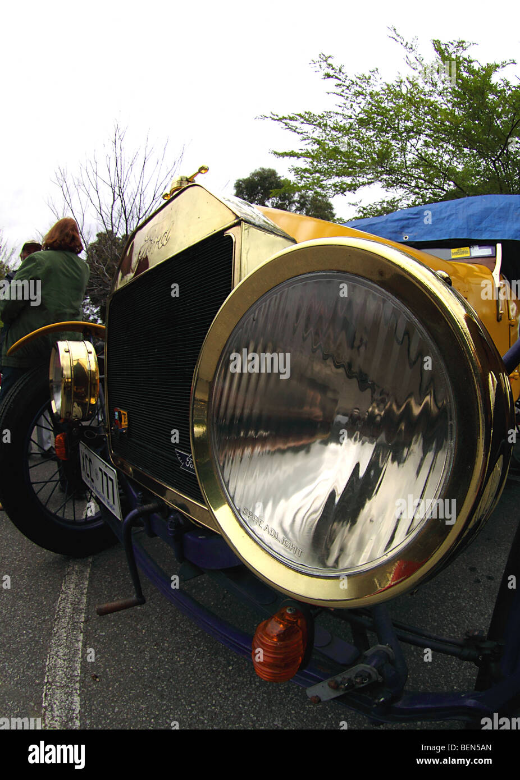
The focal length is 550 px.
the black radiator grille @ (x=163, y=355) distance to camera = 125 cm
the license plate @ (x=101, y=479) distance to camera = 144 cm
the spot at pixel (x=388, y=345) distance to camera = 75 cm
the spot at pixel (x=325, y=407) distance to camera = 83 cm
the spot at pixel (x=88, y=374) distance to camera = 150 cm
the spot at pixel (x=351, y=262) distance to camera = 75 cm
